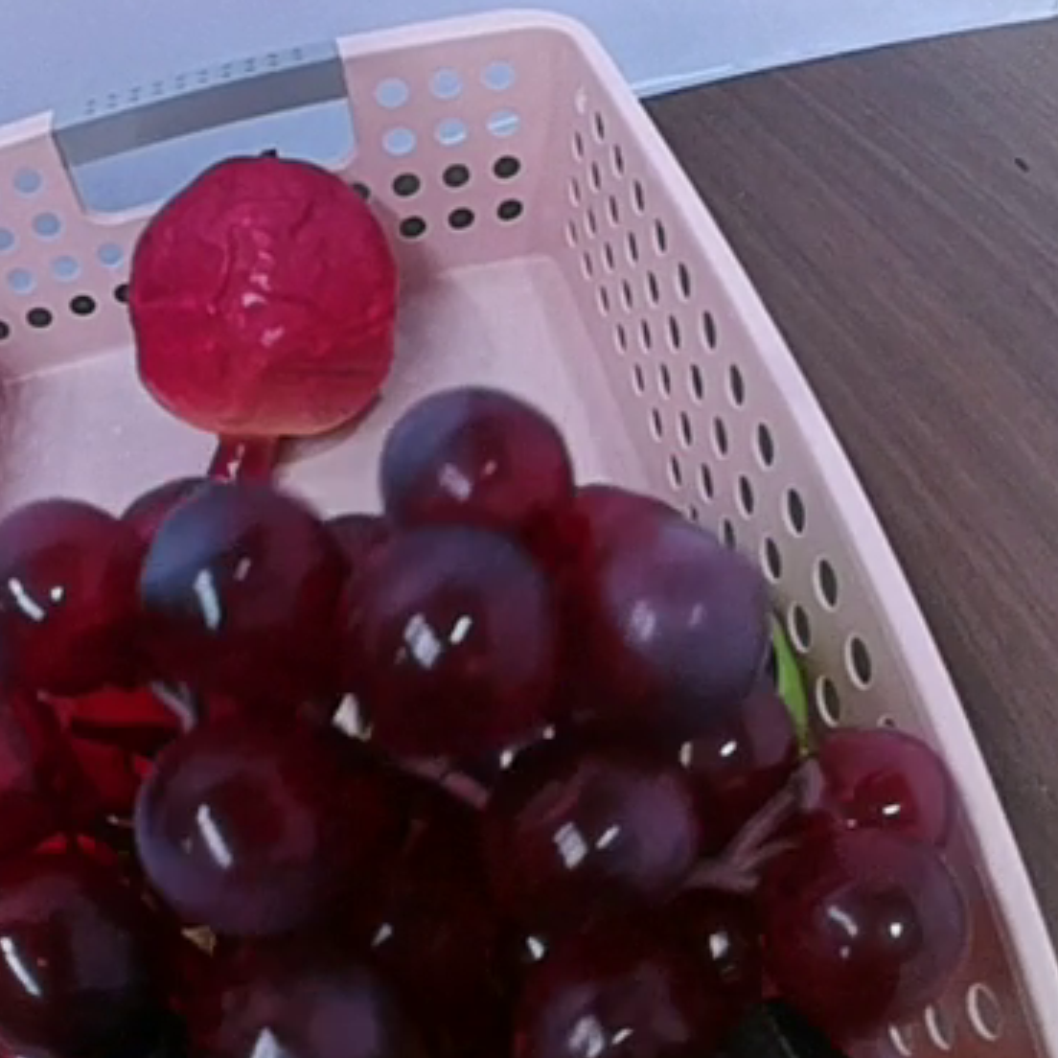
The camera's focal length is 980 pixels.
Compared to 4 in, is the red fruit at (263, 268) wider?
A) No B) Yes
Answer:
A
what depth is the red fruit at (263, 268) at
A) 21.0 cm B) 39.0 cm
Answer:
A
